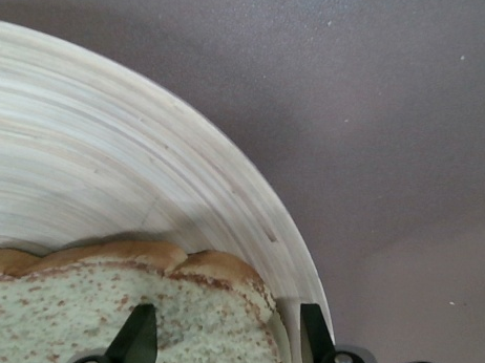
Q1. To be horizontally centred in the wrist-camera photo, does the bread located at [74, 331] need to move right or left?
A1. right

Q2. so is the plate located at [74, 131] more than 7.1 centimetres from the fingertips in a straight line or what? True or false?
A2. True

Q3. Toward the plate located at [74, 131], does the bread located at [74, 331] need to move up or down in the image?
A3. up

